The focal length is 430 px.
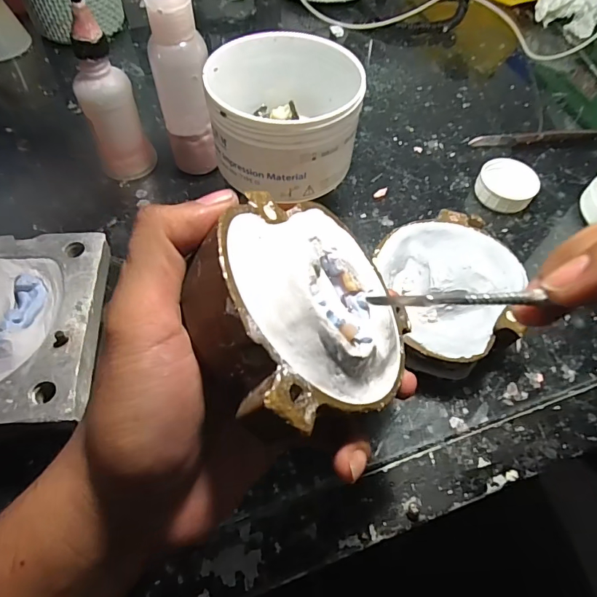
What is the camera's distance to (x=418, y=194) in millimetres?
350

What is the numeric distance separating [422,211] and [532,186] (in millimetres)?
87

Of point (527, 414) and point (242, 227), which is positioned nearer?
point (242, 227)

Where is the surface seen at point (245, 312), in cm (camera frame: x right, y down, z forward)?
(-1.6, 0.4, 12.9)

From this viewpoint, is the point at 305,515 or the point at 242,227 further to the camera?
the point at 305,515

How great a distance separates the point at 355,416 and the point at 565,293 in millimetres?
158

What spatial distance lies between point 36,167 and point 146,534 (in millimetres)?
510

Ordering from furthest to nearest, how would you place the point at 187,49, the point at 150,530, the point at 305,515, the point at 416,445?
the point at 187,49 > the point at 416,445 > the point at 305,515 > the point at 150,530

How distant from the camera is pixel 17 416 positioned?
200 millimetres

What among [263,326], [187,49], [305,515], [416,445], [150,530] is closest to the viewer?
[263,326]

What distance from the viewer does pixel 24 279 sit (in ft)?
0.796

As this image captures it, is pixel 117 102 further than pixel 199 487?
Yes

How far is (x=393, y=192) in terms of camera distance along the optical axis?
13.69 inches

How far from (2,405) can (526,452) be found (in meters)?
0.277

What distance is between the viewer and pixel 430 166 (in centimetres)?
36.9

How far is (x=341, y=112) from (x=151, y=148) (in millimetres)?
184

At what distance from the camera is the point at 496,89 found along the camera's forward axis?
0.439 m

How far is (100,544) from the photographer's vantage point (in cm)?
13.7

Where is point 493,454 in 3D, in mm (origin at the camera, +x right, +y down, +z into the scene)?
(112, 89, 245)

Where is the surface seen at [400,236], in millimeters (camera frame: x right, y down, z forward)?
(67, -41, 283)

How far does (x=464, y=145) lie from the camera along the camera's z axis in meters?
0.384

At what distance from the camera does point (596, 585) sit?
21.29 inches

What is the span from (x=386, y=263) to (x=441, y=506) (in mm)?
142
